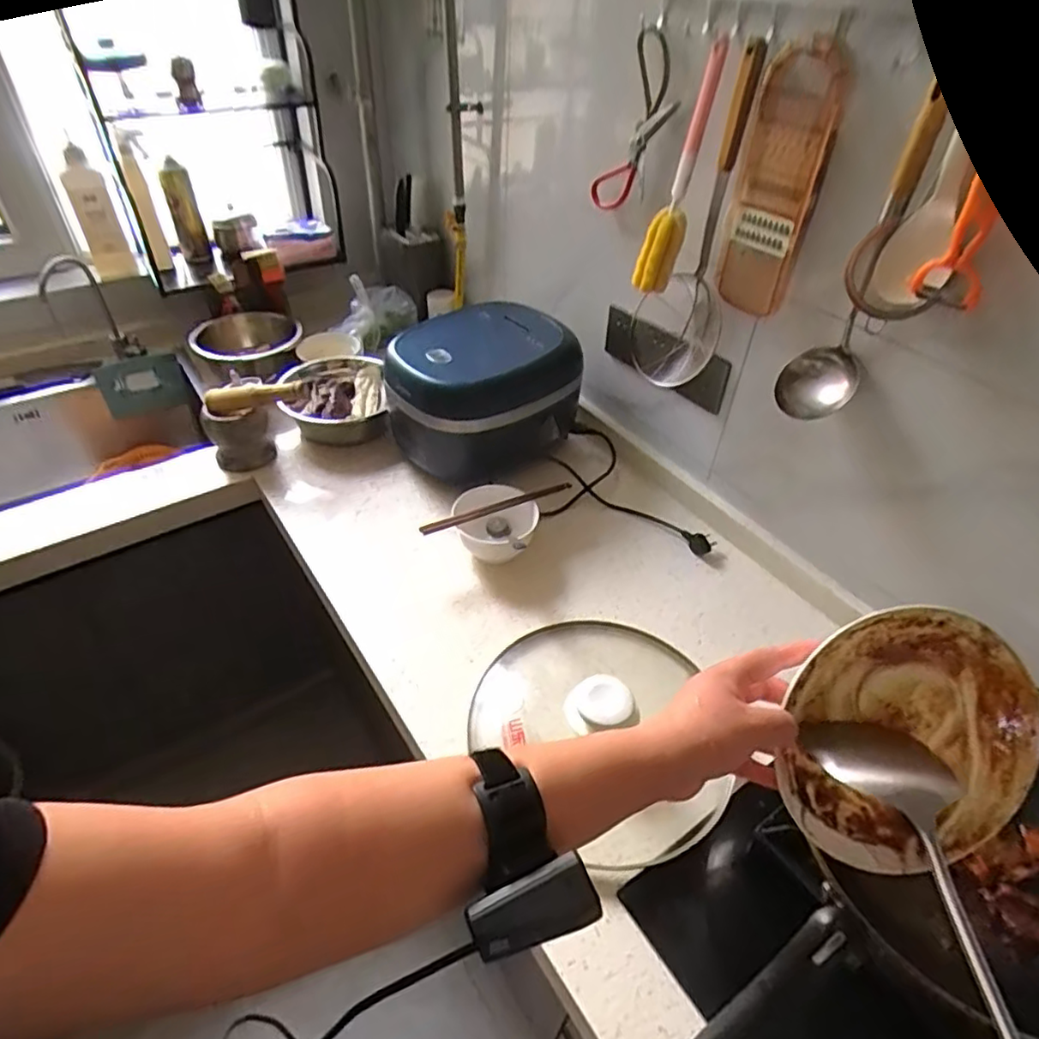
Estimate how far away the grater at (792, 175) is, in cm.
71.8
